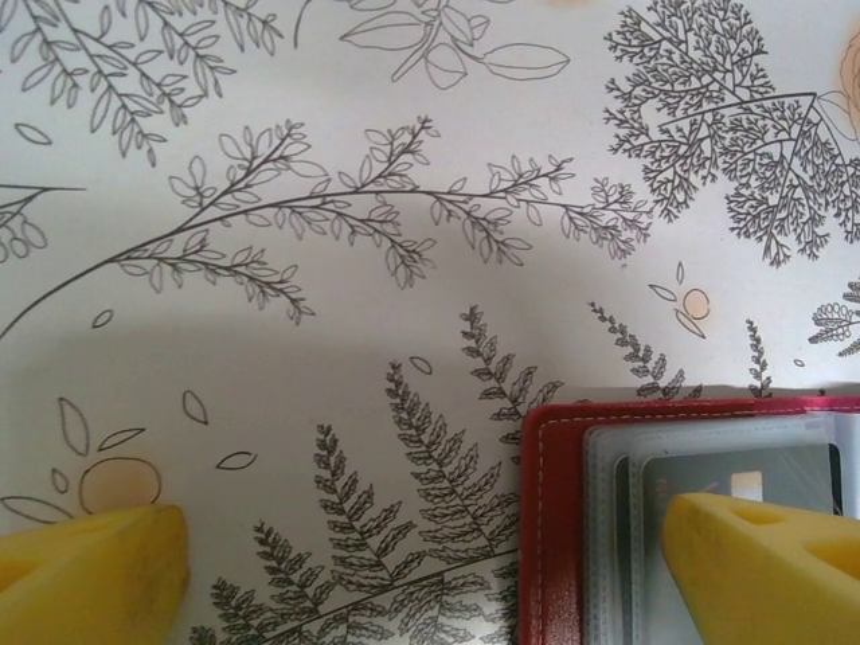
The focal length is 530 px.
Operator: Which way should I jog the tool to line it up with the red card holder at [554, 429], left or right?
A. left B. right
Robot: B. right
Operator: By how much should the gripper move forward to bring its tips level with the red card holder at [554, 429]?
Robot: 0.6 in
